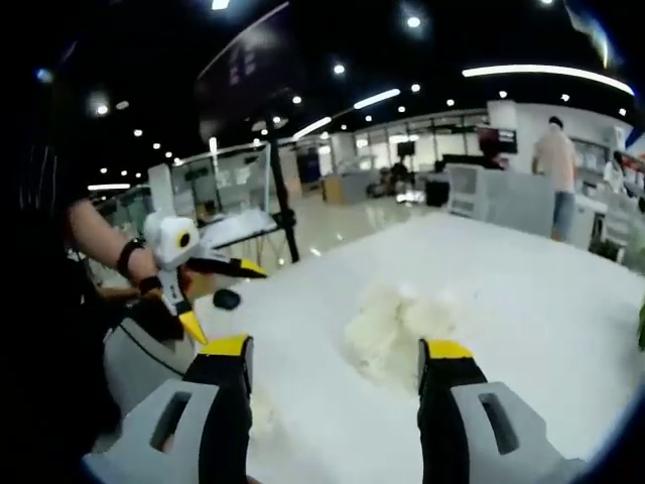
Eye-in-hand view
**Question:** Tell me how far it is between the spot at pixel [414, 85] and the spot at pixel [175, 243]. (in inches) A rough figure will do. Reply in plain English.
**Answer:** A straight line from the spot at pixel [414, 85] to the spot at pixel [175, 243] would be 180 in long.

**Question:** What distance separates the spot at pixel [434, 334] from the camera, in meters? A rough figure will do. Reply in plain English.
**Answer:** From where the picture was taken, the spot at pixel [434, 334] is about 0.25 m away.

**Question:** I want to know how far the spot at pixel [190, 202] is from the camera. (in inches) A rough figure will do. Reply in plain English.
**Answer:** Relative to the camera, the spot at pixel [190, 202] sits at a depth of 191 in.

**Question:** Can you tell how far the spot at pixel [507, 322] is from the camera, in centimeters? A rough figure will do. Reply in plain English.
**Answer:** Looking through the camera, the spot at pixel [507, 322] is about 31 cm away.

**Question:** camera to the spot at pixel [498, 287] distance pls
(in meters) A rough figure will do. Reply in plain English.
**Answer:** Along the camera's viewing axis, the spot at pixel [498, 287] is 0.41 m out.

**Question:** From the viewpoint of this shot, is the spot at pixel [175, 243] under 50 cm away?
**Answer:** Yes.

